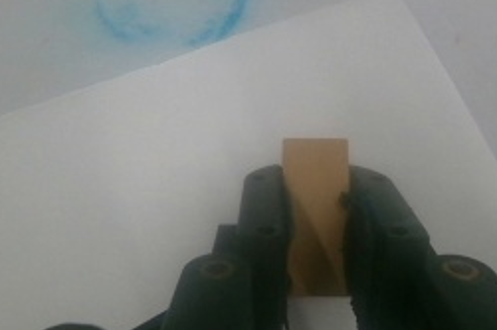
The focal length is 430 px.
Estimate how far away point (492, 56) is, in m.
0.131
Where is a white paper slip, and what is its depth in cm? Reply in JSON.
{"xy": [82, 192], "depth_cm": 11.8}
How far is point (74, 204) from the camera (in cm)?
11.7
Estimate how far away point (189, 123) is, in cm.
12.3
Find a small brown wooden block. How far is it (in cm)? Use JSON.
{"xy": [315, 157], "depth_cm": 9.5}
